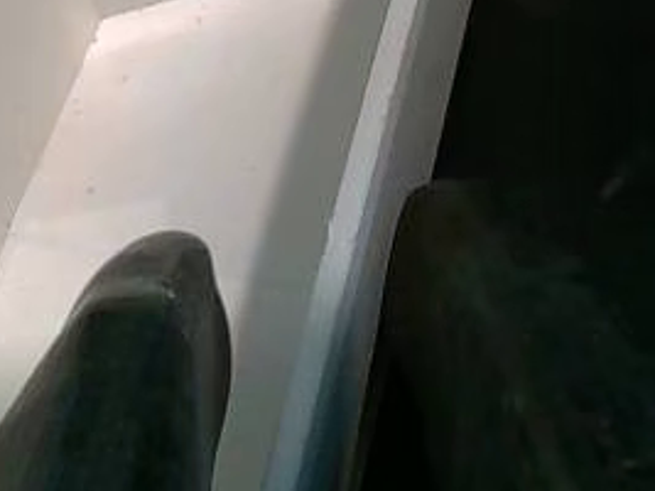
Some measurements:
Compare the depth of point x=536, y=413 and point x=491, y=30. Which is farther? -> point x=491, y=30
If I'm looking through this camera, how far away is point x=298, y=241 (m)? -> around 0.122 metres
Need to know the nearer one: point x=133, y=168 or point x=489, y=254. -> point x=489, y=254
How far is point x=148, y=114 from me, looking through this camera (m)? -> around 0.144 metres
Tell me the distance from the viewpoint to point x=464, y=3. In m, please. -> around 0.130 metres
